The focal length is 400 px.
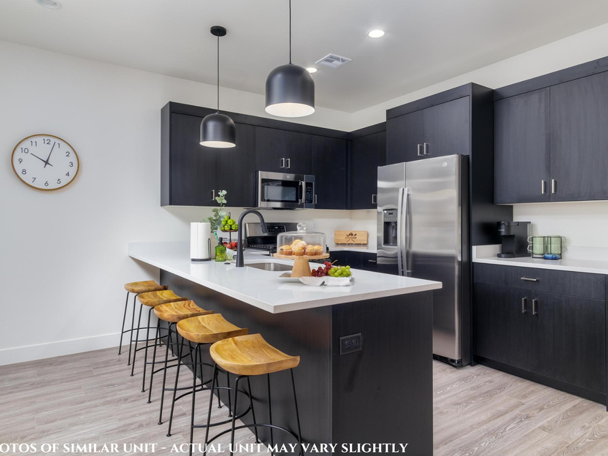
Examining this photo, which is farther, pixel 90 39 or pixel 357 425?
pixel 90 39

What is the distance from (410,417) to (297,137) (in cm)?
341

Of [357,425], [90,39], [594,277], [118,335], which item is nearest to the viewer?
[357,425]

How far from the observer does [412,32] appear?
10.3 feet

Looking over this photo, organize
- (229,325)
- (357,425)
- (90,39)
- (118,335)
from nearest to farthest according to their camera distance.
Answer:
(357,425) → (229,325) → (90,39) → (118,335)

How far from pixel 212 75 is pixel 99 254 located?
2094mm

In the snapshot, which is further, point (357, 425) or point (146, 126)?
point (146, 126)

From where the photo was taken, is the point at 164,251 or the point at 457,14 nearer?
the point at 457,14

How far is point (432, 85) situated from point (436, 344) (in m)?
2.73

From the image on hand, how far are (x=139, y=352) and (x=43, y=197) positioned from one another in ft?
5.36

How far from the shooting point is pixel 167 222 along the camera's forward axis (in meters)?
4.10

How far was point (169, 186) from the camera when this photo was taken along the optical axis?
12.5 feet

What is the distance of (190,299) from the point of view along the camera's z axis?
3272mm

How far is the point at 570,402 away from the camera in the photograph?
2623 mm

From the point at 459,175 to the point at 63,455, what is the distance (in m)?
3.21

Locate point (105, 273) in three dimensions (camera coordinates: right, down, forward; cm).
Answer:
(-190, 43, 381)

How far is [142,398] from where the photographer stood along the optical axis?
2686mm

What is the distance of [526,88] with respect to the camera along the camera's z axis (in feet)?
10.7

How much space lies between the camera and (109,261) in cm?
382

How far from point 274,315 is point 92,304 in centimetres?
250

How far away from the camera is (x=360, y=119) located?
5.37 meters

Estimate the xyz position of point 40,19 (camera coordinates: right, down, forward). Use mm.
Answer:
(-1962, -1554, 2974)

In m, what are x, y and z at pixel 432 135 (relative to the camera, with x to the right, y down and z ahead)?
(1.16, -0.84, 3.61)
